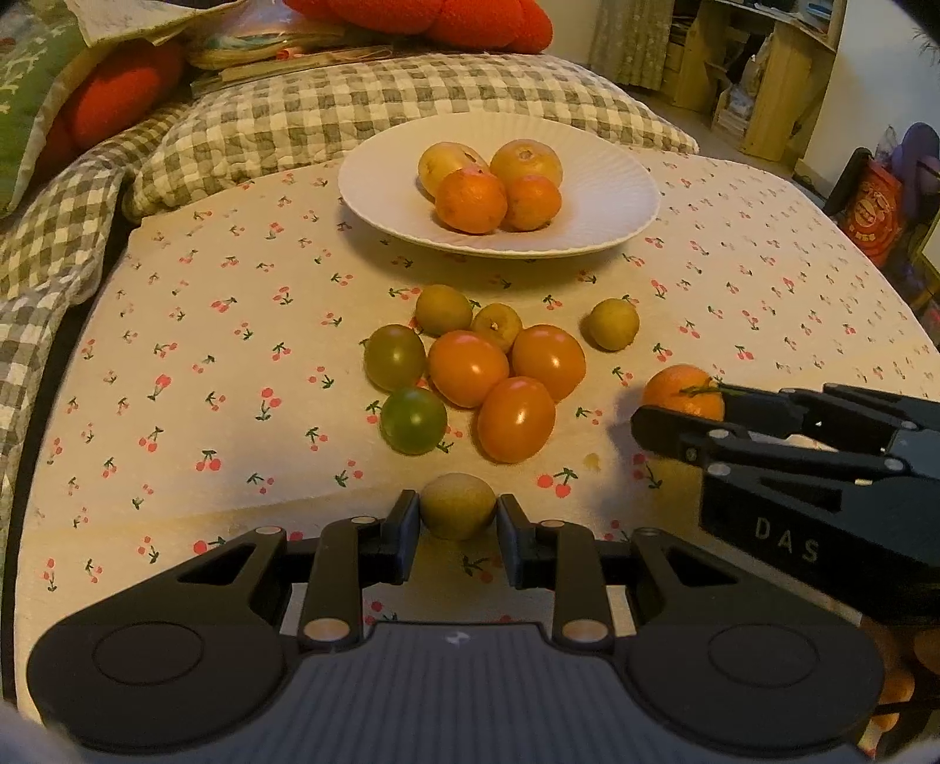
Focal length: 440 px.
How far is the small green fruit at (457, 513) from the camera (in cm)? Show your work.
True size ~ 2.3 cm
Edges: (457, 472), (457, 540)
Apparent size = 540 - 472 = 68 px
Depth = focal length * true size / apparent size = 440 * 2.3 / 68 = 14.9 cm
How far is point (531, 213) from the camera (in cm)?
24.3
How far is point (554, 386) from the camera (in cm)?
18.7
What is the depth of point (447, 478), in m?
0.150
